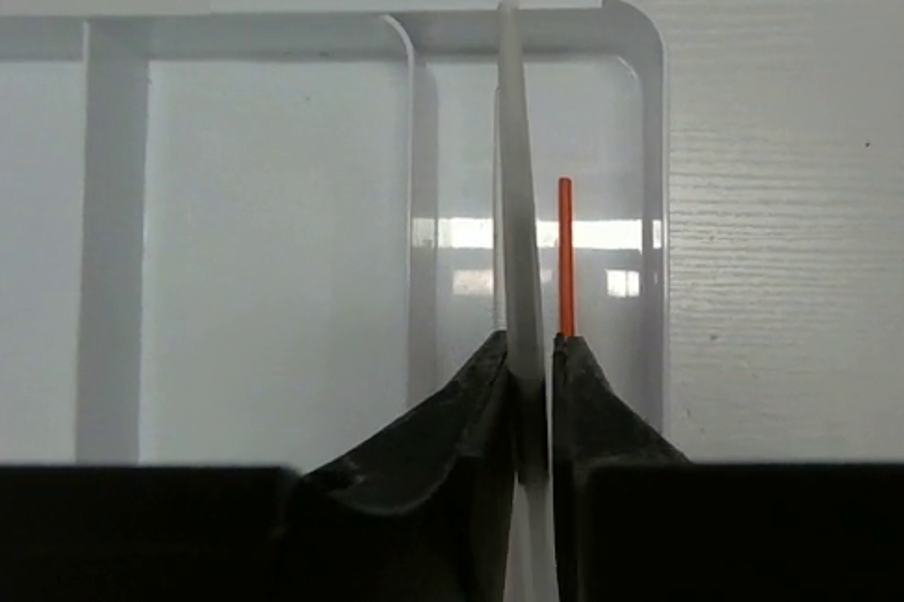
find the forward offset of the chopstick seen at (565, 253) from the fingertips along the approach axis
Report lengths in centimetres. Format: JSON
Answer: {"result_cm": 7.9}
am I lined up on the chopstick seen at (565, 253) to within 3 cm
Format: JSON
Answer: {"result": false}
